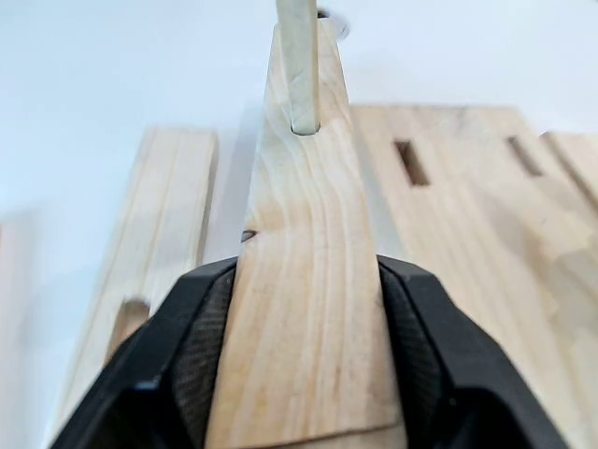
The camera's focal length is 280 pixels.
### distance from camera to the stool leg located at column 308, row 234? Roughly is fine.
From the lens, the stool leg located at column 308, row 234 is about 9 cm away.

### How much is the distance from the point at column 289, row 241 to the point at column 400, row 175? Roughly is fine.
Between the point at column 289, row 241 and the point at column 400, row 175, the distance is 11 cm.

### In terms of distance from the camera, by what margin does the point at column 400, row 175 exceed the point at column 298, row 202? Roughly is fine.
Seen from the camera, the point at column 400, row 175 lies further off than the point at column 298, row 202 by about 7 cm.

